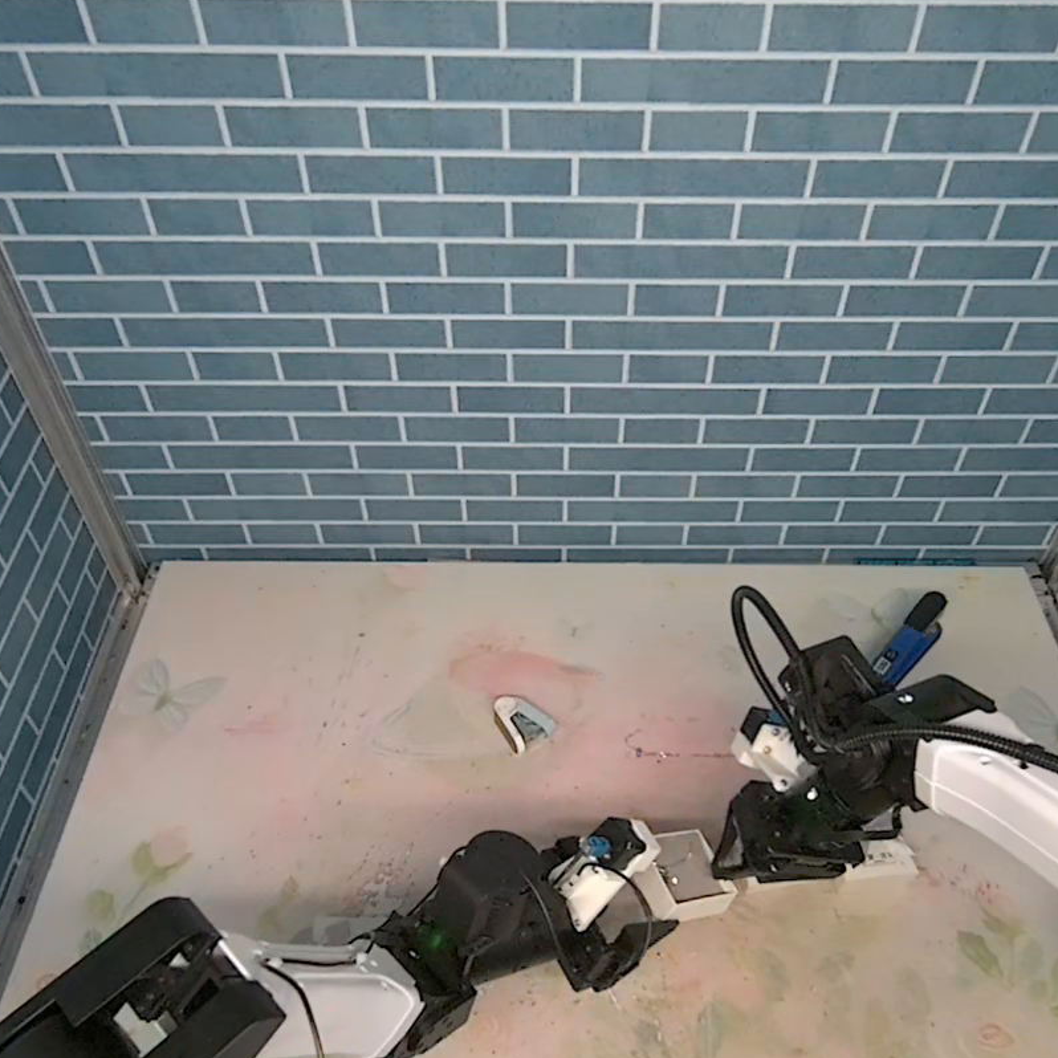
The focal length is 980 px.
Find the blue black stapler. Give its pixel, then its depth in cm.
(920, 631), 111.9 cm
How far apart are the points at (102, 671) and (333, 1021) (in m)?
0.778
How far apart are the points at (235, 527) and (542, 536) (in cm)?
38.7
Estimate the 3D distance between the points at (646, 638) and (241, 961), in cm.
73.2
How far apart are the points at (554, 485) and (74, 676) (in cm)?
60.9
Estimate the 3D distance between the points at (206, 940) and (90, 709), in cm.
76.1
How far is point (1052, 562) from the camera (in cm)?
126.4
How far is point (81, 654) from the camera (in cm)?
116.5
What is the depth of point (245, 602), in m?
1.212
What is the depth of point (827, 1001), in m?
0.892
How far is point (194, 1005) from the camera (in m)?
0.506
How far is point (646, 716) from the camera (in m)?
1.094
